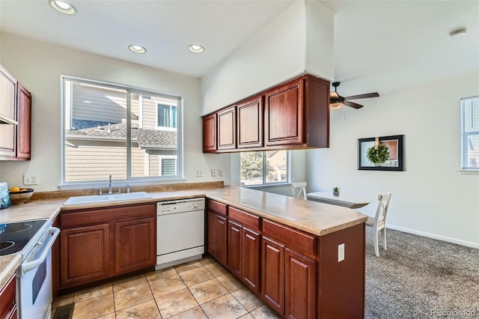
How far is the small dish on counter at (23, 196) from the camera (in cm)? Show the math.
Opposite edges: (9, 194), (33, 194)
Actual span ≈ 23.3 cm
Apparent span = 33 - 9 = 24 px
Focal length ≈ 220 px
Distance = focal length * actual span / apparent span = 220 * 23.3 / 24 = 213.6 cm
